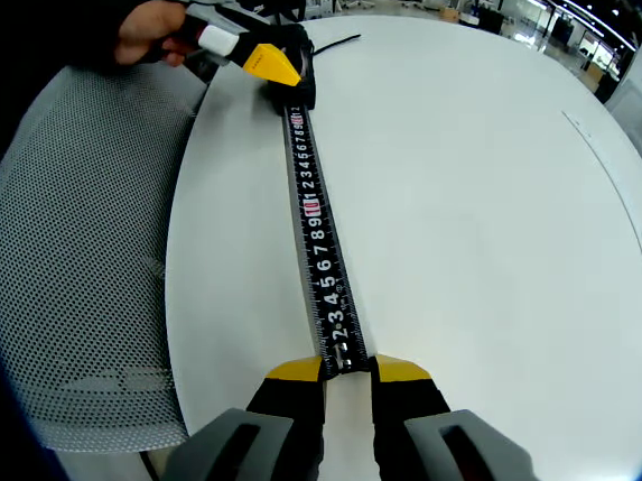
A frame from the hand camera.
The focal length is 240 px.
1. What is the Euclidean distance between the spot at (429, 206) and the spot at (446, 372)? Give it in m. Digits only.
0.11
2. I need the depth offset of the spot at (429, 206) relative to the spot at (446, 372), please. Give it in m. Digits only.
0.04
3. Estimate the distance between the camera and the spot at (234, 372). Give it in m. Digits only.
0.13
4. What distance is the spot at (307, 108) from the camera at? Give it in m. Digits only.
0.20
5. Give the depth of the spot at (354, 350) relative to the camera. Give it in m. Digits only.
0.12
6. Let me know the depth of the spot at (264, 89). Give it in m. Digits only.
0.25
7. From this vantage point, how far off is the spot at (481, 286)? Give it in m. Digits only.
0.13
